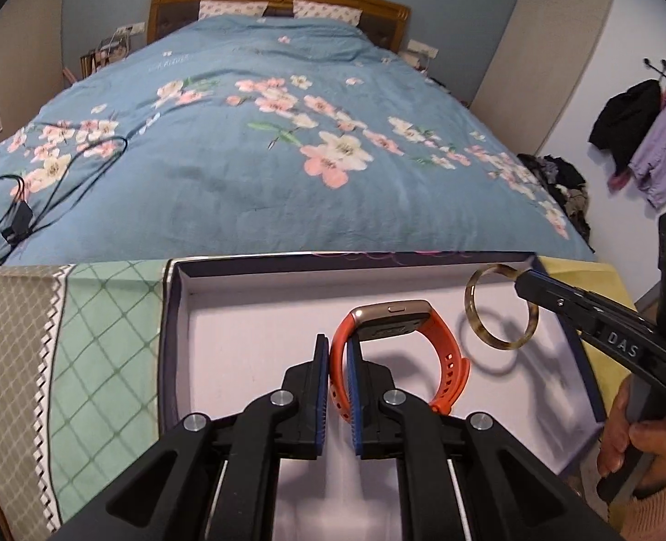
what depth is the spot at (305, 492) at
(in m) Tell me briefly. From where the picture was taken, the spot at (305, 492) is about 0.108 m away.
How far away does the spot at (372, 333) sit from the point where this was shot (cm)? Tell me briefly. The distance from the camera to the spot at (372, 333) is 13.0 cm.
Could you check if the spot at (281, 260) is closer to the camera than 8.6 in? yes
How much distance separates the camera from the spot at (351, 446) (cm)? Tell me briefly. In camera coordinates, the spot at (351, 446) has a depth of 12.8 cm.
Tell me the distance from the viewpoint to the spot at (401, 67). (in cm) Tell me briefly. Seen from the camera, the spot at (401, 67) lies at a depth of 117.8 cm.
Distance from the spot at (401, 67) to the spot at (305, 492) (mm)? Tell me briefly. The spot at (305, 492) and the spot at (401, 67) sit about 1639 mm from each other.
